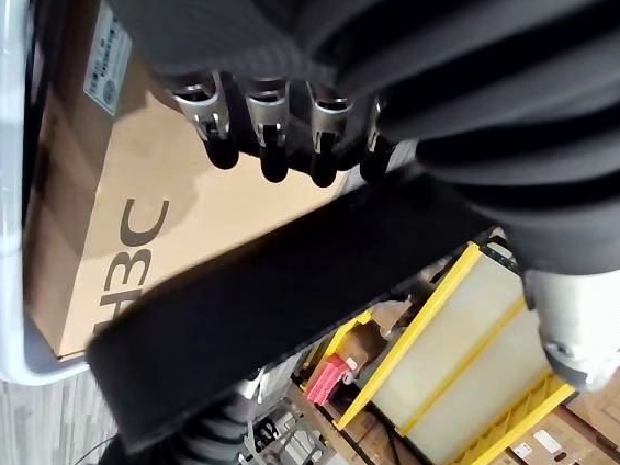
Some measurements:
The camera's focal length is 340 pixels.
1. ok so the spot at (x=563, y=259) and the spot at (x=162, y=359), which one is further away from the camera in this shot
the spot at (x=162, y=359)
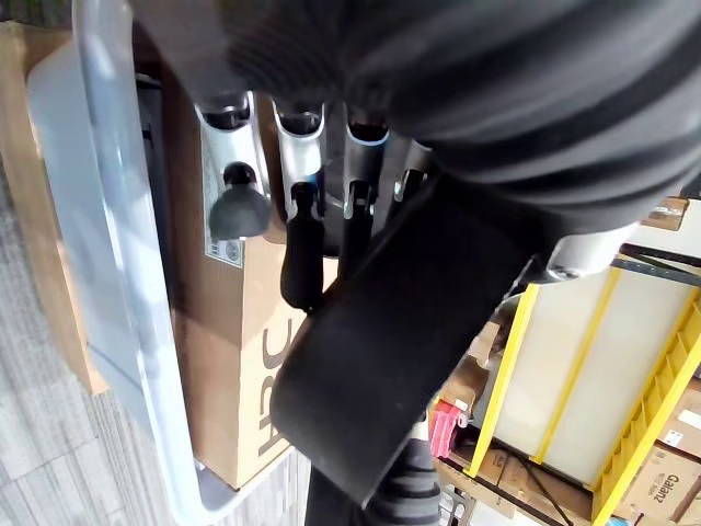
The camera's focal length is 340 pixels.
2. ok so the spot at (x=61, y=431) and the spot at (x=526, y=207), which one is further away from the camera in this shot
the spot at (x=61, y=431)
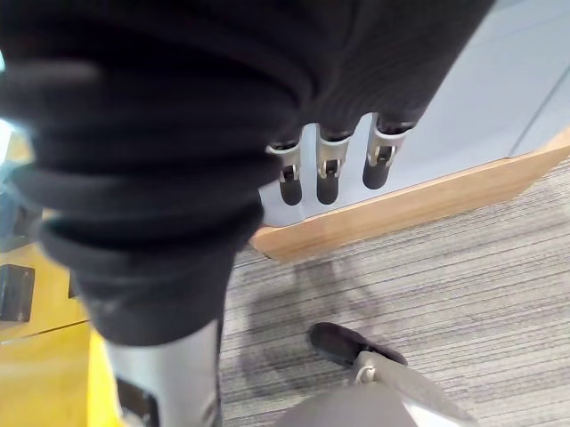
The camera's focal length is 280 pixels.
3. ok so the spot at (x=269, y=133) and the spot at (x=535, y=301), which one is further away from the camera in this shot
the spot at (x=535, y=301)
